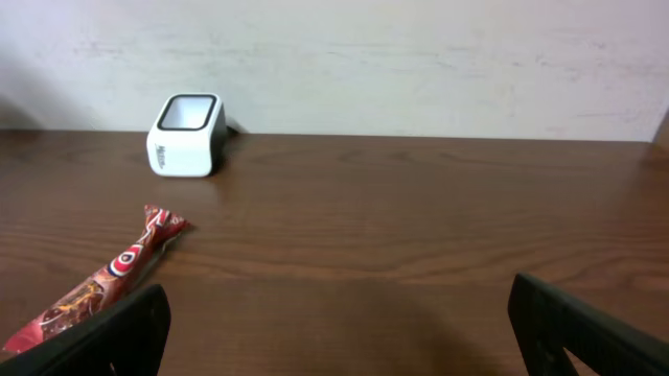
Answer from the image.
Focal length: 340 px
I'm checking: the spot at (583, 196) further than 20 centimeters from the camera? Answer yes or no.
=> Yes.
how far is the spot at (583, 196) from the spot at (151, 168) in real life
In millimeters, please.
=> Approximately 604 millimeters.
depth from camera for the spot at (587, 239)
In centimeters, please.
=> Roughly 36.9 centimeters.
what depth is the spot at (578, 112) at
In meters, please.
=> About 0.577 meters from the camera.
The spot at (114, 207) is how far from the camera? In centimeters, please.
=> 41.6 centimeters, roughly.
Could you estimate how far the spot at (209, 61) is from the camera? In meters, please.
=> The depth is 0.549 meters.
